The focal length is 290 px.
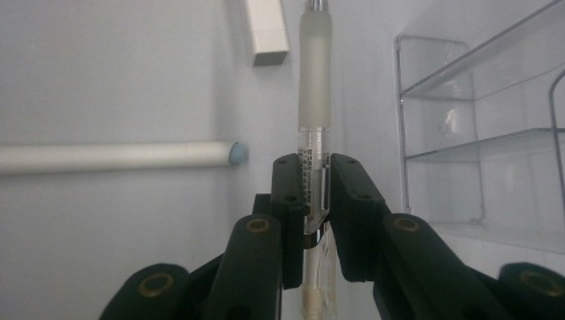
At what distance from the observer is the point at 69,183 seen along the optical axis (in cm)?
13.8

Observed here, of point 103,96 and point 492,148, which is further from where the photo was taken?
point 492,148

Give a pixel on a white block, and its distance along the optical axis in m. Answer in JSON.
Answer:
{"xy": [267, 31], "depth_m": 0.147}

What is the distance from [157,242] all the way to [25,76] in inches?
4.02

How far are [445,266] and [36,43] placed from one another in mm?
192

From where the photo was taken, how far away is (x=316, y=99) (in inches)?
3.36

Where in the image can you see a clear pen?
[315,74]

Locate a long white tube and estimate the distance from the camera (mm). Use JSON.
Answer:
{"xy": [120, 156], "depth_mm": 135}

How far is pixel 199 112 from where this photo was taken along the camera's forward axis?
0.511 feet

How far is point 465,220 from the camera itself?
183mm

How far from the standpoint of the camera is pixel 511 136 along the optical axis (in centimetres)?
20.0

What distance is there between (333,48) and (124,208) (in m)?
0.148

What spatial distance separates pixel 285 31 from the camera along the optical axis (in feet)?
0.493

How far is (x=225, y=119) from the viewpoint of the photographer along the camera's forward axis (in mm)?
158

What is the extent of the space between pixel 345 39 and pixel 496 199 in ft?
0.474

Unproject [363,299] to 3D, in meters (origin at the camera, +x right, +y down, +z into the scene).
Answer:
(0.045, 0.079, 0.163)

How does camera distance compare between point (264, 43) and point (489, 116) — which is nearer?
point (264, 43)

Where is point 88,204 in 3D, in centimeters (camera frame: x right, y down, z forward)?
(-9.3, 2.2, 13.8)

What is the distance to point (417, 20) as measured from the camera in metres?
0.195

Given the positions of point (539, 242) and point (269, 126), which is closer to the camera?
point (269, 126)

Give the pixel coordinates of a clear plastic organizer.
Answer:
(480, 134)
